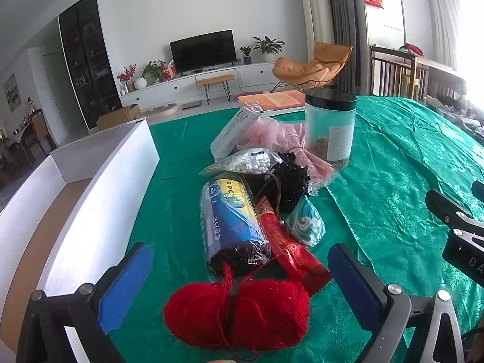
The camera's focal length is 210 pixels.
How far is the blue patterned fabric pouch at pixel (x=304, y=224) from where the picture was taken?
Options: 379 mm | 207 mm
207 mm

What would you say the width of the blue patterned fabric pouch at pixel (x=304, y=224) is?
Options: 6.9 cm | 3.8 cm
3.8 cm

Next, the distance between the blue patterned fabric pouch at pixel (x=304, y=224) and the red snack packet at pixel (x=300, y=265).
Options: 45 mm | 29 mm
45 mm

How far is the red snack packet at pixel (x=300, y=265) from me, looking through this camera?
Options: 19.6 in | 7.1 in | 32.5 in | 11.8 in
7.1 in

